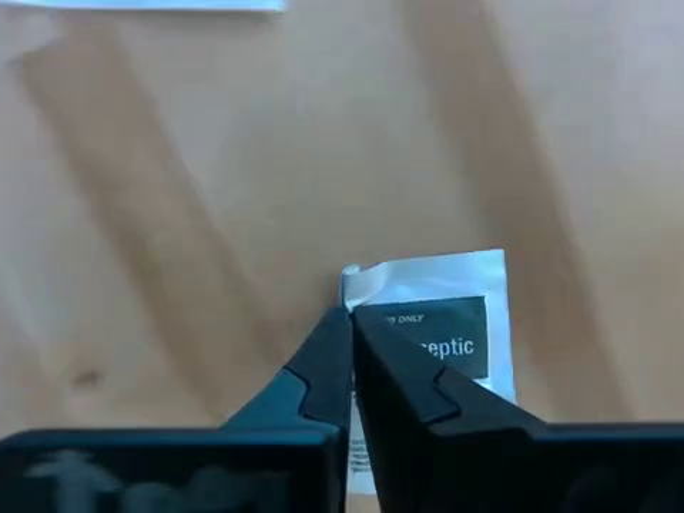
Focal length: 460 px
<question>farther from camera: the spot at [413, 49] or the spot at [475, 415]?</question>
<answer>spot at [413, 49]</answer>
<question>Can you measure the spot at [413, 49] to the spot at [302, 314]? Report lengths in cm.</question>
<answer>6.4</answer>
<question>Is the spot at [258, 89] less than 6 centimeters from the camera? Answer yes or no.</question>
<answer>no</answer>
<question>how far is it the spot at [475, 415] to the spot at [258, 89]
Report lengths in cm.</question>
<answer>7.8</answer>
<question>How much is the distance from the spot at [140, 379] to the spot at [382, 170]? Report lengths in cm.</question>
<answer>7.8</answer>
